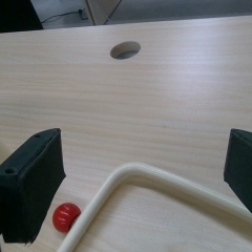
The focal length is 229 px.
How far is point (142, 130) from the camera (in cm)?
25.6
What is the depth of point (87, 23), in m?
1.92
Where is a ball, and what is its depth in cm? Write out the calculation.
Pixel: (65, 216)
Endpoints: (56, 228), (72, 204)
Size in the image = √((72 - 56)² + (228 - 204)²) = 29 px
Physical size ≈ 2.4 cm
Distance = focal length × physical size / size in the image = 229 × 2.4 / 29 = 19.0 cm
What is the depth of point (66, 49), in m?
0.41
